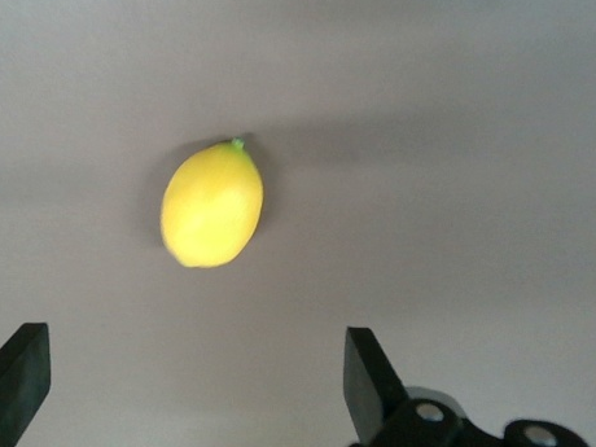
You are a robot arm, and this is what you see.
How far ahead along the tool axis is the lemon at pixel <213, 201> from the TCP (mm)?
145 millimetres.

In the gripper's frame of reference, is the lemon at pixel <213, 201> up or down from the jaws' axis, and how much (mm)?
26 millimetres up.

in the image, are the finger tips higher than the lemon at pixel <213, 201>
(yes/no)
No.

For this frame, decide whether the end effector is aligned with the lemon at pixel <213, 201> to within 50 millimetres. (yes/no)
Yes.

